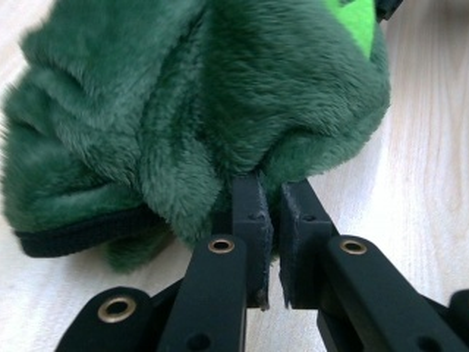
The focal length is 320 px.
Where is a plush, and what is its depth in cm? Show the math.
Position in the image: (175, 96)
Endpoints: (3, 135), (370, 135)
Apparent size = 370 - 3 = 367 px
Actual size ≈ 10.6 cm
Depth = focal length * actual size / apparent size = 320 * 10.6 / 367 = 9.2 cm
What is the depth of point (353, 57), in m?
0.09
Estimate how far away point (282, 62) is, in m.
0.09
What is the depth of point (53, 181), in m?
0.09
